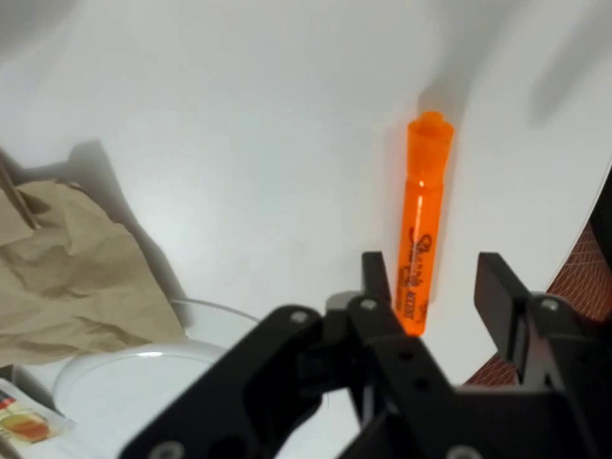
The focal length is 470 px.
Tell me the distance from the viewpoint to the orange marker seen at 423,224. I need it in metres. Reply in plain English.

Depth: 0.198 metres.

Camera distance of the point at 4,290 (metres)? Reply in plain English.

The point at 4,290 sits about 0.233 metres away.

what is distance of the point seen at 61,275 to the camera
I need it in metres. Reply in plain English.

Roughly 0.227 metres.

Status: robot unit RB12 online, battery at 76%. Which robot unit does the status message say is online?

Unit RB12.

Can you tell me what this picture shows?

A black gripper is reaching toward an orange marker on a white surface, with crumpled brown paper and a round white object off to the left.

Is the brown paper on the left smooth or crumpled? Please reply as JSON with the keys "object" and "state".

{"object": "brown paper", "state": "crumpled"}

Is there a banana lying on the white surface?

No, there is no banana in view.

